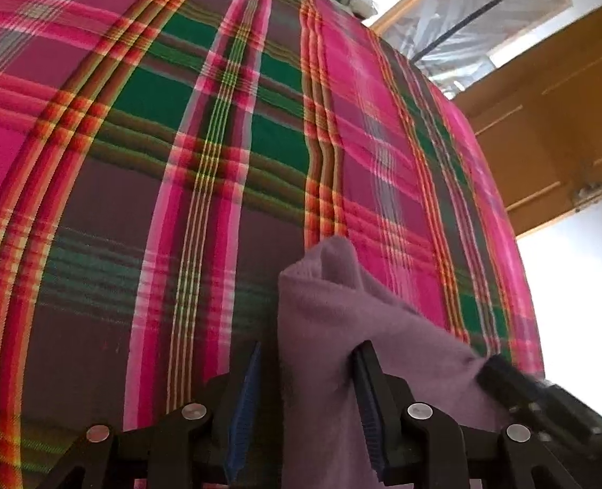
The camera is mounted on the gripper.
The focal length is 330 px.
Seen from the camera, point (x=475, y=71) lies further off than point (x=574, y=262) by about 0.508 m.
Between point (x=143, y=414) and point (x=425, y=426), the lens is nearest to point (x=425, y=426).
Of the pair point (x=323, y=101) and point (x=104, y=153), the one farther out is point (x=323, y=101).
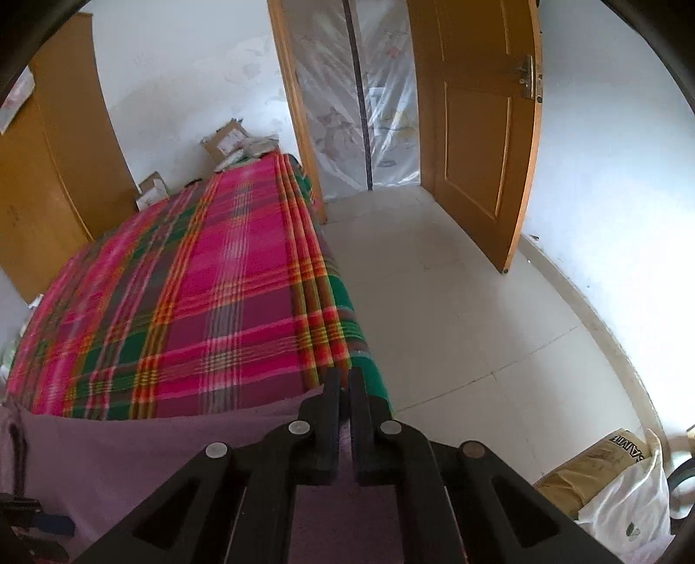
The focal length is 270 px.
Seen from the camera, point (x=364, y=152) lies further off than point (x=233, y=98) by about 0.667 m.
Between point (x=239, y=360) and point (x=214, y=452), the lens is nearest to point (x=214, y=452).
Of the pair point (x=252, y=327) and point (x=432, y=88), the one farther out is point (x=432, y=88).
